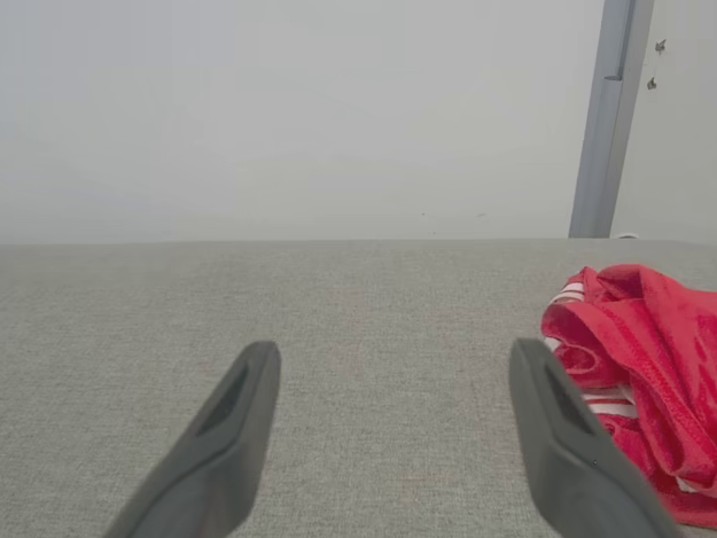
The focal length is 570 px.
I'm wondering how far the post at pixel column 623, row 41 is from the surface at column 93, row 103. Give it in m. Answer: 0.519 metres
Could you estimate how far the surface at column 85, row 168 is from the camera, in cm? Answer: 58.2 centimetres
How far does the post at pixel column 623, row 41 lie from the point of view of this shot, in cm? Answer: 53.6 centimetres
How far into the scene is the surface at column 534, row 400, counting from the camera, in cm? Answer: 9.0 centimetres
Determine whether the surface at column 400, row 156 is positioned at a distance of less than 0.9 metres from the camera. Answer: Yes
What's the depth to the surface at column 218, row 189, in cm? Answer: 59.9 centimetres
